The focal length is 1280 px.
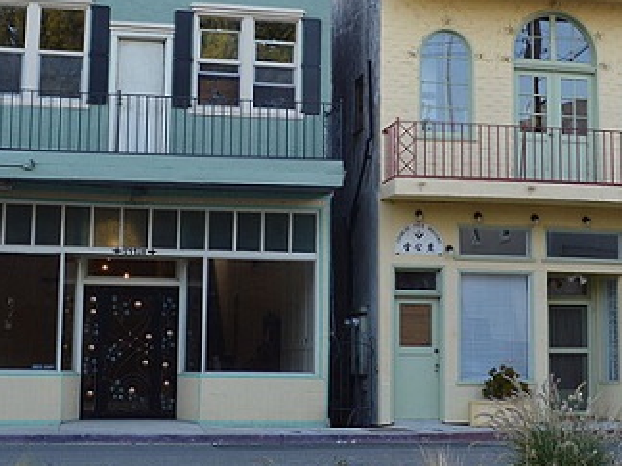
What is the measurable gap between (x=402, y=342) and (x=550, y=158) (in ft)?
13.0

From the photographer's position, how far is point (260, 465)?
1419 centimetres

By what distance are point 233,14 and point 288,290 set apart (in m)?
4.45

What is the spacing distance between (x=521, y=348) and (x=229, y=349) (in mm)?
4776

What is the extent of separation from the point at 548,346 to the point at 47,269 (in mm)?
8104

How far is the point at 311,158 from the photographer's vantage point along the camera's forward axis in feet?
65.4

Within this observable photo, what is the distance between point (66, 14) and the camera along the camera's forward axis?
1990 centimetres

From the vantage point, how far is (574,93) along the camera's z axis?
21.6 m

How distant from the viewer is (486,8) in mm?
21217

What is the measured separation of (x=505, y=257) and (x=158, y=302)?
5.65 metres

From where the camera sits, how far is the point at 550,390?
908cm

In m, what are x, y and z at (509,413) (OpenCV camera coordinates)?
(1.41, 1.28, 9.08)

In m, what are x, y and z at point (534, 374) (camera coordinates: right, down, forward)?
(3.63, 2.31, 20.77)

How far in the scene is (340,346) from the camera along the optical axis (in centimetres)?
2213

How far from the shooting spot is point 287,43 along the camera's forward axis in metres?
20.4

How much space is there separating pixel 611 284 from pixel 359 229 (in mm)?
4406

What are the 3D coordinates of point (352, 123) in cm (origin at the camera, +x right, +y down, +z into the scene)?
(72, -192, 2244)

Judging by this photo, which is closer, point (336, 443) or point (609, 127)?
point (336, 443)

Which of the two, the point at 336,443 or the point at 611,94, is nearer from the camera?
the point at 336,443

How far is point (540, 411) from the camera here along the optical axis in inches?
348
